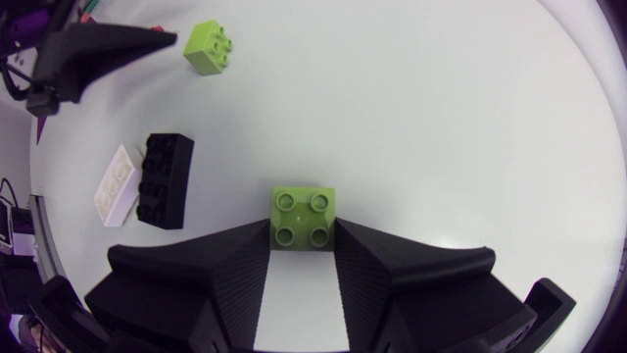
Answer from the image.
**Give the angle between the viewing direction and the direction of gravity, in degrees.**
About 10 degrees

